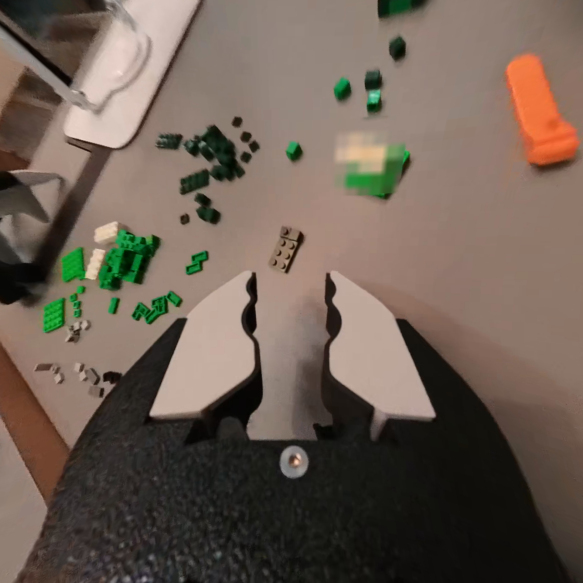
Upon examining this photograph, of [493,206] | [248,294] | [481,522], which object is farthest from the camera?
[493,206]

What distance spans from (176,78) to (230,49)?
73mm

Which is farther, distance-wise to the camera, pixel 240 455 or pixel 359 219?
pixel 359 219

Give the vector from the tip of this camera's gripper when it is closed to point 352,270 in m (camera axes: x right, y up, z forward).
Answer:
(0.041, 0.005, 0.021)

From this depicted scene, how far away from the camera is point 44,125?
1.978 meters

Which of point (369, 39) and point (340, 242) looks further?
point (369, 39)

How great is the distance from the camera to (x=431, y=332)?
5.57 inches

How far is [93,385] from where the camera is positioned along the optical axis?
234 mm

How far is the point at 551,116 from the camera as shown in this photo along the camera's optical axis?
134 mm

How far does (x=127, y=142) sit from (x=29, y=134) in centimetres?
290.8

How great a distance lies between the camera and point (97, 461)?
0.173ft

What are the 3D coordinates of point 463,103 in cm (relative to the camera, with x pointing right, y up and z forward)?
(11.2, 12.2, 15.9)

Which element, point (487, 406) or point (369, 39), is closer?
point (487, 406)

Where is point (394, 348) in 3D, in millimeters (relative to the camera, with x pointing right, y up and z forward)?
(34, -19, 81)

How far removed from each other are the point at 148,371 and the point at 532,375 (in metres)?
0.170

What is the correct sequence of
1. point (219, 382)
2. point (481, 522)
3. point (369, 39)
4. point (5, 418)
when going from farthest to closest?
1. point (5, 418)
2. point (369, 39)
3. point (219, 382)
4. point (481, 522)

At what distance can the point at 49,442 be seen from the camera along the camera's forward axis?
229 millimetres

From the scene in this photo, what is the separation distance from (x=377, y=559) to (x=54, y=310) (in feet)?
1.199

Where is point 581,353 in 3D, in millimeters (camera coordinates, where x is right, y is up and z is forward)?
(138, -30, 117)

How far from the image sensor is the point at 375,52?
0.625 feet

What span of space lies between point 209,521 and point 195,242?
0.696 feet

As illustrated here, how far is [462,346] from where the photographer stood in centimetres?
13.4

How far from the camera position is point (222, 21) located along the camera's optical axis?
0.885ft

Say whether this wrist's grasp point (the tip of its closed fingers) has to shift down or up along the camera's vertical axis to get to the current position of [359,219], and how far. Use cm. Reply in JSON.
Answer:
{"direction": "up", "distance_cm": 4.1}

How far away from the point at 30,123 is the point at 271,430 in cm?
331.1

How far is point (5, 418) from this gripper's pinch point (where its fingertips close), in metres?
0.311

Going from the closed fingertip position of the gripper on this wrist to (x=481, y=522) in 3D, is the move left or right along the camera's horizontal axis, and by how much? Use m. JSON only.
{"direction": "right", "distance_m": 0.033}
